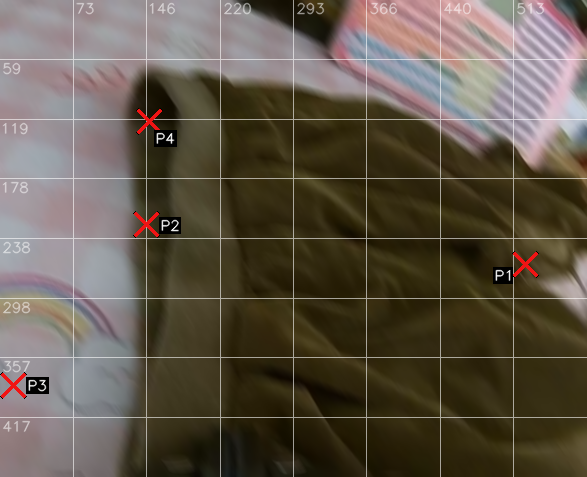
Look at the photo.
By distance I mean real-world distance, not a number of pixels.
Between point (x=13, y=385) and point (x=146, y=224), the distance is 4.0 in.
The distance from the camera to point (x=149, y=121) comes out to 11.1 in.
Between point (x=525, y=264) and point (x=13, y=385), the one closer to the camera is point (x=13, y=385).
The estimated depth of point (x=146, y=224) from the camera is 9.0 in.
